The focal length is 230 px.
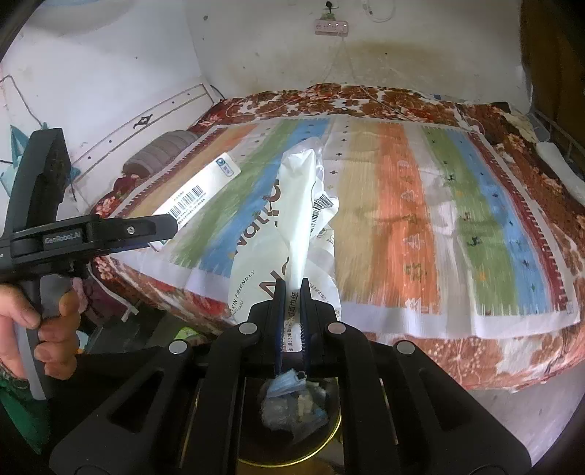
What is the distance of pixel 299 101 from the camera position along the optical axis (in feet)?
3.609

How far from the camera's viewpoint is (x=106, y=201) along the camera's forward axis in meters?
0.687

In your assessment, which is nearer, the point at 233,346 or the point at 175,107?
the point at 233,346

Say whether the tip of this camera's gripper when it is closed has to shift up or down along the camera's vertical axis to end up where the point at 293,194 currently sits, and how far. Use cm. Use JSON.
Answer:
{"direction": "up", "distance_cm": 5.7}

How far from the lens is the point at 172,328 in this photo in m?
0.904

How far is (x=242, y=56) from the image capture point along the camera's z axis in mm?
1112

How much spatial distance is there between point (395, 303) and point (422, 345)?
8.2 cm

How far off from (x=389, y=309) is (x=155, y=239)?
30.7 centimetres

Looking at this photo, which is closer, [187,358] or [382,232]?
[187,358]

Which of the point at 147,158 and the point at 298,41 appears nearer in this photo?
the point at 147,158

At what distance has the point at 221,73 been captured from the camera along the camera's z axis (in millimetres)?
1248

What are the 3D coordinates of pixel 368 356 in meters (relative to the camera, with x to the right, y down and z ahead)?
(0.026, 0.042, 0.063)

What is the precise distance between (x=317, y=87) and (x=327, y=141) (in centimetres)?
67.4

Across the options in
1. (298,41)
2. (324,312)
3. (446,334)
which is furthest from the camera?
(298,41)

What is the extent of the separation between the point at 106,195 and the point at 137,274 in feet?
1.728

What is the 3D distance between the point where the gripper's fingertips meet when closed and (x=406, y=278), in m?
0.275

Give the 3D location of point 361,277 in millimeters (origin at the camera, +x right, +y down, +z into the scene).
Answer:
(113, 74, 341)

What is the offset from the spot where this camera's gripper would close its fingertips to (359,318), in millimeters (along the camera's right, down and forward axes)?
(100, 90, 168)

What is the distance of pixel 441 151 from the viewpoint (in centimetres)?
59.4

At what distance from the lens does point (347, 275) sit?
13.76 inches

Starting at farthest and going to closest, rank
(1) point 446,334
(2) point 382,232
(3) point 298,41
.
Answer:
(3) point 298,41, (2) point 382,232, (1) point 446,334

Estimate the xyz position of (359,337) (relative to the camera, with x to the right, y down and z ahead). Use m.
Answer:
(0.025, 0.039, 0.073)

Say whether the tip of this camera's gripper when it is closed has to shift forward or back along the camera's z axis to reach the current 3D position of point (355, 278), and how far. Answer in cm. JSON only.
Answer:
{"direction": "forward", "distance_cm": 21.2}

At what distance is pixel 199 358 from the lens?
67 millimetres

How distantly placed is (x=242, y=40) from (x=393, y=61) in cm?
92.8

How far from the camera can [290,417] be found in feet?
1.151

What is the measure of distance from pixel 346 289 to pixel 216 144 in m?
0.861
